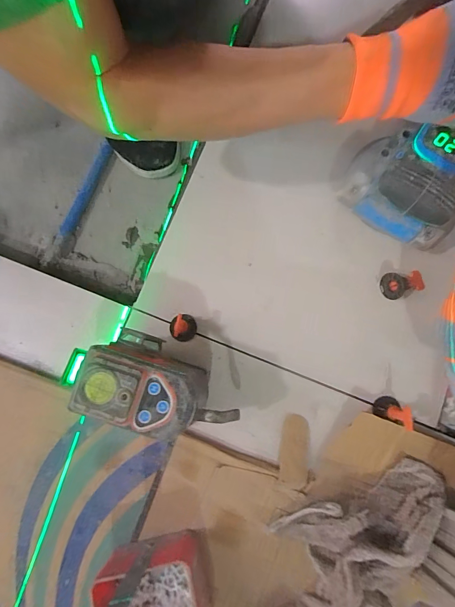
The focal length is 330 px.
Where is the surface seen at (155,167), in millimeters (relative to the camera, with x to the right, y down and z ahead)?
(-98, -186, 456)

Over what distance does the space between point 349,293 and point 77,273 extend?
363mm

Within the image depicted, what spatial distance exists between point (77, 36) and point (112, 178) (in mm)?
290

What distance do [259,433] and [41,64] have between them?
385mm

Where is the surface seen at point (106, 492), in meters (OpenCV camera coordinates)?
(-0.138, 0.215, 0.379)

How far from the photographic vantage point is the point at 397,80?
26.0 cm

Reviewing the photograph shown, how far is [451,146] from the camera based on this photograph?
0.334 metres

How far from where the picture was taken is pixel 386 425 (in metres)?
0.382

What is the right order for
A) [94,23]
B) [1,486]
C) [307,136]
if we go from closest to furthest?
[94,23]
[1,486]
[307,136]

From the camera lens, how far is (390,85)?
26.3 cm

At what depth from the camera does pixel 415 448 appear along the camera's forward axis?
37.8 cm

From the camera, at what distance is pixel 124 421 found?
0.934ft

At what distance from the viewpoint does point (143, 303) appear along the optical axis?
1.363ft

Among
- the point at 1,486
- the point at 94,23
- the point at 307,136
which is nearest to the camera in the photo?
the point at 94,23

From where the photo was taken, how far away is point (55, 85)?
8.75 inches

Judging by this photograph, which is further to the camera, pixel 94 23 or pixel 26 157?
pixel 26 157

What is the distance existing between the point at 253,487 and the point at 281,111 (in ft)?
1.244

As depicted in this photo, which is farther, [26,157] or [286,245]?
[26,157]

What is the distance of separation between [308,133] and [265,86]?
0.208m

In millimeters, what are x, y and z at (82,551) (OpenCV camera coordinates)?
(-161, 275, 369)

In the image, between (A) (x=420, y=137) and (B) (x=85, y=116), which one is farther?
(A) (x=420, y=137)

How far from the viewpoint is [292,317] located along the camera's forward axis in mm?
426

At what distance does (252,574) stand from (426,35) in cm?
52.0
